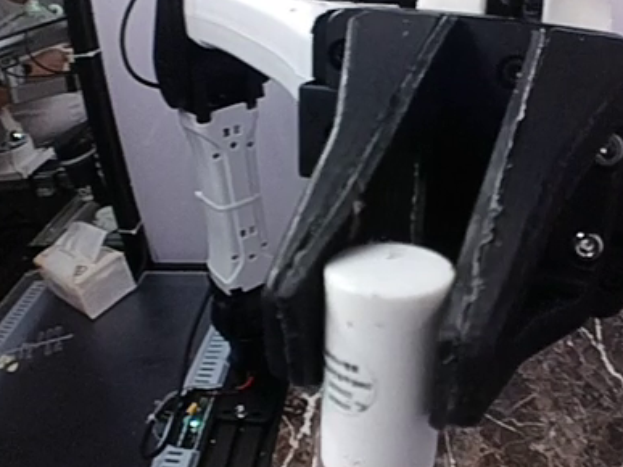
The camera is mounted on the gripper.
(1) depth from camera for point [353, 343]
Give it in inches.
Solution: 2.4 in.
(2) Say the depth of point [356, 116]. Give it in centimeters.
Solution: 8.5 cm.
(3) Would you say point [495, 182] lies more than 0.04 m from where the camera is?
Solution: Yes.
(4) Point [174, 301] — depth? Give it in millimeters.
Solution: 800 mm.
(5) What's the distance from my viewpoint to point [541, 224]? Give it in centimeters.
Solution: 6.6 cm.
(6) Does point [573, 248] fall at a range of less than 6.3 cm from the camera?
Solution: No.
